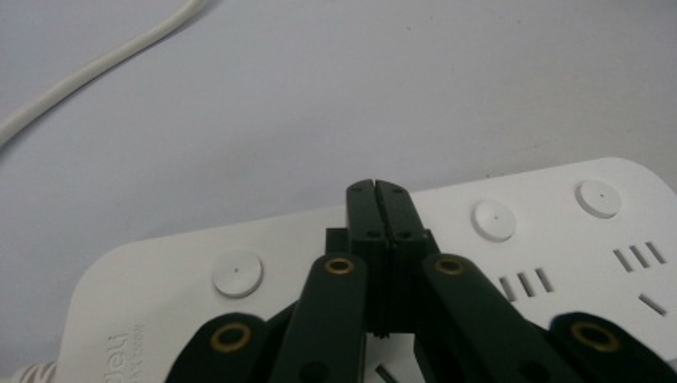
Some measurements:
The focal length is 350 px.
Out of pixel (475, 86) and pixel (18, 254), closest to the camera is pixel (18, 254).
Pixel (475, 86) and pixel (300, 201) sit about 0.12 m from each other.
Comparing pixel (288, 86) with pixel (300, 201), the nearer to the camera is pixel (300, 201).
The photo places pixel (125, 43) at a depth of 0.19 m.
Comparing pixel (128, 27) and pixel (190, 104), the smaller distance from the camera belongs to pixel (190, 104).
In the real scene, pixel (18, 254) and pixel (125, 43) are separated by 0.12 m, point to point.
